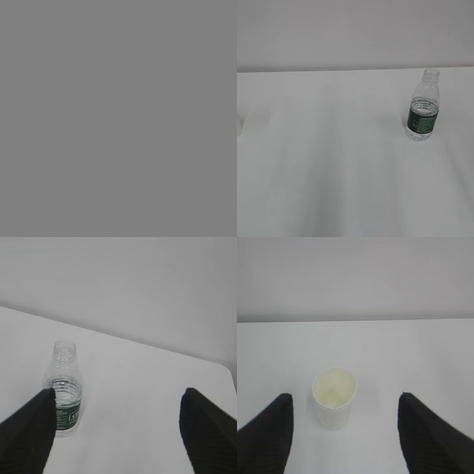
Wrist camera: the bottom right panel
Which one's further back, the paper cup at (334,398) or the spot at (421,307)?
the spot at (421,307)
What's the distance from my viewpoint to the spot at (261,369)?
Depth: 47.6 cm.
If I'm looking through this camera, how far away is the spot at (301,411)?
Close to 42.0 cm.
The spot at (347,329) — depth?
58.5 cm or so.
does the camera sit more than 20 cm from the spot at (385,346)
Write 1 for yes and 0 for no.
1
